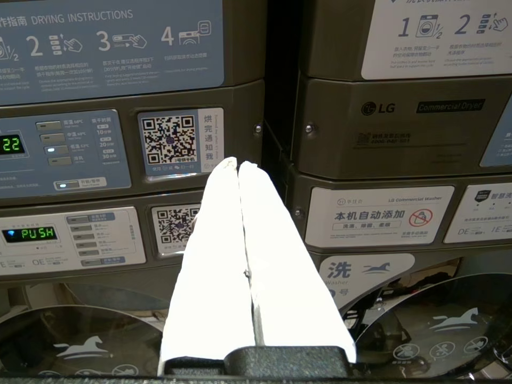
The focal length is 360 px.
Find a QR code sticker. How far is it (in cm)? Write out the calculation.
Position in the image: (170, 143)
Endpoints: (144, 141), (196, 137)
Size in pixels = √((196 - 144)² + (141 - 137)²) = 52 px
Real size ≈ 6.1 cm
Depth = focal length · real size / size in pixels = 360 · 6.1 / 52 = 42.2 cm
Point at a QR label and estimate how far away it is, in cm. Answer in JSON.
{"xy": [173, 217], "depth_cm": 49.3}
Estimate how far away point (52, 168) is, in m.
0.43
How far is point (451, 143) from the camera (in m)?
0.44
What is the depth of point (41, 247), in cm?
49.8
